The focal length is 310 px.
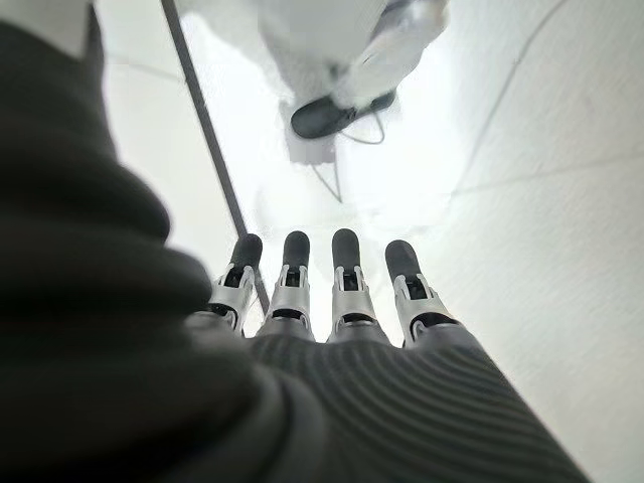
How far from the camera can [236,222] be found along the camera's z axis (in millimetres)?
585

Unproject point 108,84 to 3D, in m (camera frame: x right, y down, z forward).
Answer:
(-0.209, -0.151, 0.349)

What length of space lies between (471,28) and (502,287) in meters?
0.424

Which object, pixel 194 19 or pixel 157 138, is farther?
pixel 194 19

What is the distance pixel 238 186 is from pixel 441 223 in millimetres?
377

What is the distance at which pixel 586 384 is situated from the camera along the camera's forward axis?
0.563 m

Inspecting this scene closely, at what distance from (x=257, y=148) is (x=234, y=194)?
9.9cm

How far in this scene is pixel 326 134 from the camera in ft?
1.812

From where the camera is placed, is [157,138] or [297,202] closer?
[157,138]

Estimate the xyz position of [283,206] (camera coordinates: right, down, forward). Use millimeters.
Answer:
(-34, -31, 601)

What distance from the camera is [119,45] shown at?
38.0 cm

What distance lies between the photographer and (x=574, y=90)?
48.9 cm

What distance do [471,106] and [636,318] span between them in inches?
17.59

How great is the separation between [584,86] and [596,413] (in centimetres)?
55.7

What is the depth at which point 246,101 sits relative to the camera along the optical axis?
578 millimetres

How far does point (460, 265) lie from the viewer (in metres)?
0.562

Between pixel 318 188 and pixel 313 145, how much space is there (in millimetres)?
79

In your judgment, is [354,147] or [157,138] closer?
[157,138]

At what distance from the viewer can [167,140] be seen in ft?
1.414

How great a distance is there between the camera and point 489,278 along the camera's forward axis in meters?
0.558

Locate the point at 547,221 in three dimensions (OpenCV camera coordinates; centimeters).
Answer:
(40.4, -0.1, 52.8)
